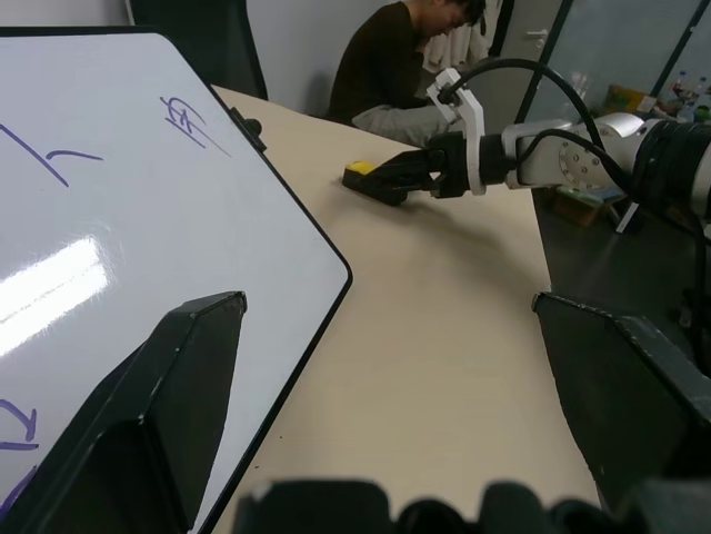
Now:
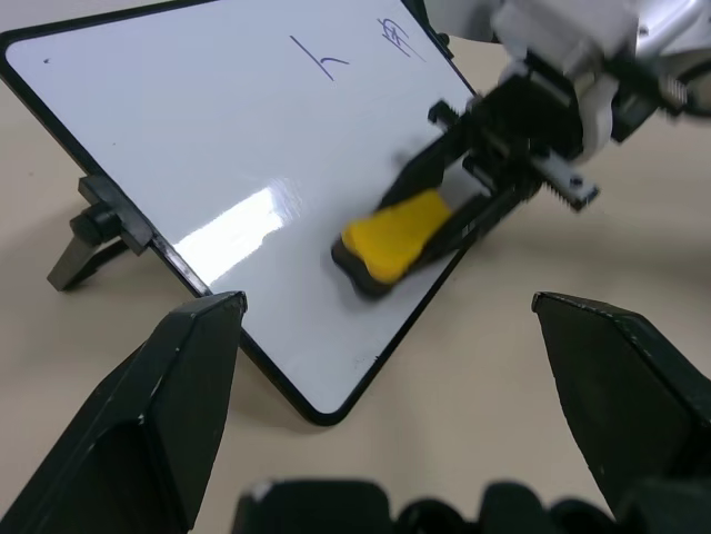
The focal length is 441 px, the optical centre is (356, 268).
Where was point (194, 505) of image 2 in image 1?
on the gripper
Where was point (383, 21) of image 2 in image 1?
[169, 101]
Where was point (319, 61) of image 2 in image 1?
[44, 157]
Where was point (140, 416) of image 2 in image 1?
on the gripper
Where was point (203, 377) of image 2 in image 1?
on the gripper
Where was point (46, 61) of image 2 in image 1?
out of view
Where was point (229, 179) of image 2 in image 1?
out of view
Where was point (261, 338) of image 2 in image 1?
out of view
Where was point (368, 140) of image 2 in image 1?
[123, 275]
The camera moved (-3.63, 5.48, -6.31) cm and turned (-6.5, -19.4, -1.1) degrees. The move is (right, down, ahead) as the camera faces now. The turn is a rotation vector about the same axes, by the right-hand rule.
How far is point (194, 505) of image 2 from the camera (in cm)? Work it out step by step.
Same point in image 1: it moves with the camera, so can't triangulate
Depth by eye ~ 7.1 cm
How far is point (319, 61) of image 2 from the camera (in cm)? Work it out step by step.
Same point in image 1: (44, 157)
Lens distortion: small
With the camera's turn undone = (44, 157) rotated by (6.5, 19.4, 1.1) degrees = (227, 119)
Parallax in x = 227 - 319 = -92 px
Pixels from centre = 227 - 356 = -129 px
Depth = (focal length * move right - pixels from centre * move ahead) / parallax = (441 * (-3.63) - (-129) * (-6.31)) / (-92) = (-1600.83 - 813.99) / (-92) = -2414.82 / (-92) = 26.2 cm
